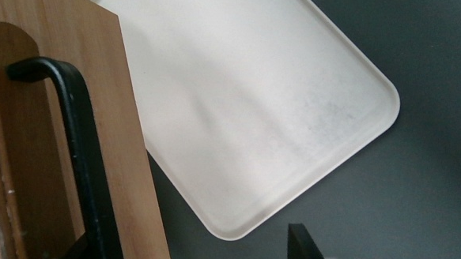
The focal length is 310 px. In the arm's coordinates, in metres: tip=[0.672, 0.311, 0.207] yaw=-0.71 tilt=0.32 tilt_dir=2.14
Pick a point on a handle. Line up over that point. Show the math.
Handle: at (84, 157)
Spot straight below the gripper: (264, 161)
Error right in the image ≈ -0.029 m
Error up in the image ≈ 0.042 m
Image right, in the arm's axes = (cos(yaw), sin(yaw)) = (cos(-0.71), sin(-0.71)) = (0.758, -0.652)
Image up, in the arm's axes = (-sin(yaw), cos(yaw)) = (0.652, 0.758)
Move = error right · image right + error up · image up = -0.029 · (0.758, -0.652) + 0.042 · (0.652, 0.758) = (0.005, 0.051) m
Goal = tip + move = (0.672, 0.311) + (0.005, 0.051) = (0.677, 0.362) m
Distance to move = √(0.005² + 0.051²) = 0.051 m
Lined up before moving (within 0.02 m)? 0.051 ≥ 0.02, so no
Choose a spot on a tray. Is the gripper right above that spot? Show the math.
Tray: at (250, 93)
Spot straight below the gripper: (264, 161)
Error right in the image ≈ -0.015 m
Error up in the image ≈ 0.082 m
Image right, in the arm's axes = (cos(yaw), sin(yaw)) = (cos(-0.71), sin(-0.71)) = (0.758, -0.652)
Image up, in the arm's axes = (-sin(yaw), cos(yaw)) = (0.652, 0.758)
Move = error right · image right + error up · image up = -0.015 · (0.758, -0.652) + 0.082 · (0.652, 0.758) = (0.042, 0.072) m
Goal = tip + move = (0.672, 0.311) + (0.042, 0.072) = (0.714, 0.383) m
Distance to move = √(0.042² + 0.072²) = 0.083 m
Lined up (within 0.02 m)? 0.083 ≥ 0.02, so no
